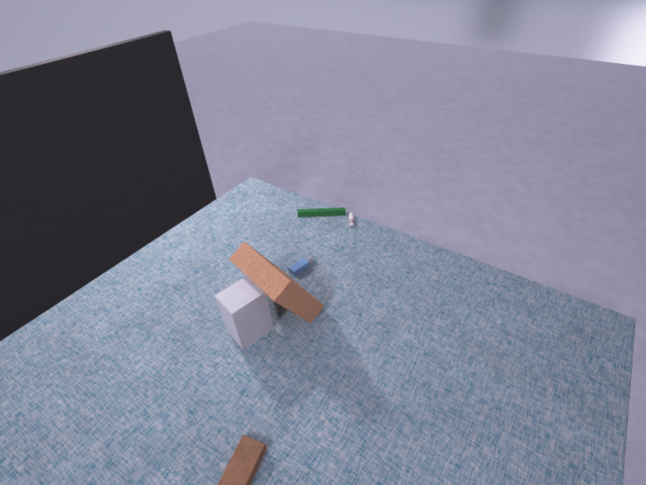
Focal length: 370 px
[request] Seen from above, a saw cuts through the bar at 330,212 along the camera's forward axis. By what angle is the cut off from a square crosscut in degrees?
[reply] 1°
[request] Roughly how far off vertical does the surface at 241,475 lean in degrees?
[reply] 90°
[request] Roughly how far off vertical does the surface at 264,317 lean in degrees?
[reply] 0°
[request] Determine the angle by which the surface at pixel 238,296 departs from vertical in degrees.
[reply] 90°
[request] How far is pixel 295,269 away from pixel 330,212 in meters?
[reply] 0.19 m
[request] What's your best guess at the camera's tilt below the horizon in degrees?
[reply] 41°
